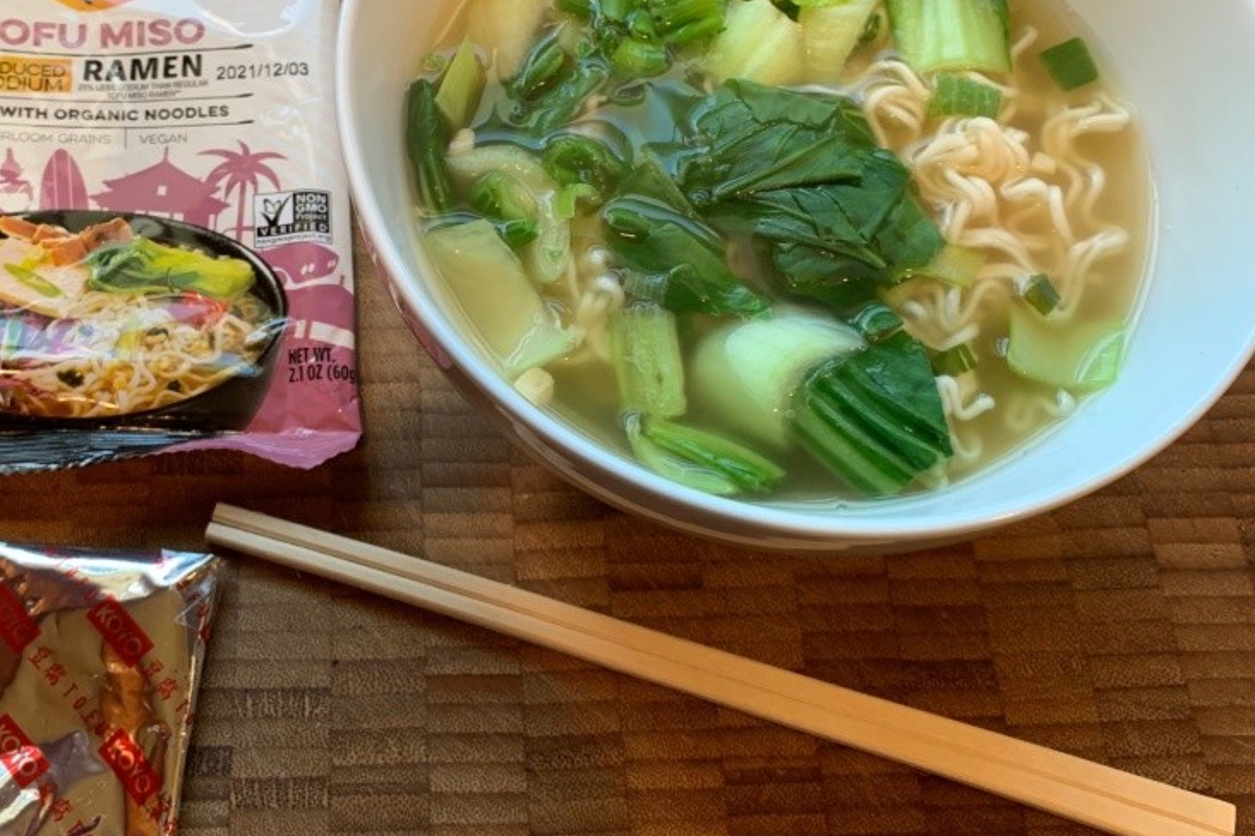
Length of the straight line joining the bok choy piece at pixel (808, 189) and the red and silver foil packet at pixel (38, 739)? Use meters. About 0.189 m, straight-line.
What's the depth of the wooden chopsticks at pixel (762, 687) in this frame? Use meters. Somewhere near 0.343 m.
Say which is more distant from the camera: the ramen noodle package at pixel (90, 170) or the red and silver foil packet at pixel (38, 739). Looks like the ramen noodle package.
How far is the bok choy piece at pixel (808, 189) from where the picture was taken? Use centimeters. I'd estimate 35.2 cm.
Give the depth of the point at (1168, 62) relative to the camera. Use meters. That's 0.351 m.
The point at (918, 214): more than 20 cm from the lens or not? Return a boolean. True
